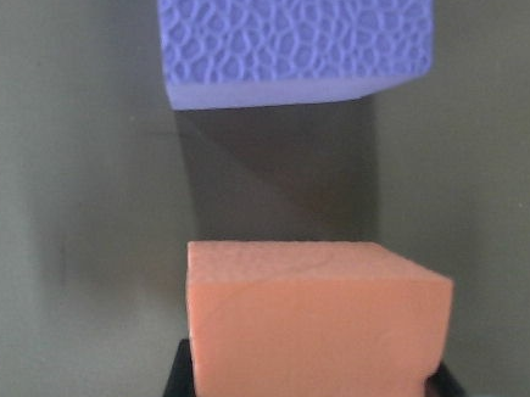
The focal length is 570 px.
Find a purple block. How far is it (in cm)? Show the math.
Location: (272, 21)
Opposite edges: (161, 24), (431, 24)
Size in pixels = 431 - 161 = 270 px
Real size ≈ 5.8 cm
Distance from the camera = focal length × real size / size in pixels = 570 × 5.8 / 270 = 12.2 cm
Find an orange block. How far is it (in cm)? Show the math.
Location: (318, 335)
Opposite edges: (195, 382), (423, 382)
Size in pixels = 423 - 195 = 228 px
Real size ≈ 5.1 cm
Distance from the camera = focal length × real size / size in pixels = 570 × 5.1 / 228 = 12.8 cm
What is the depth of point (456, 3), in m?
0.189
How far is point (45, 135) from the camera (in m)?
0.176
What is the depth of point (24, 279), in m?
0.181
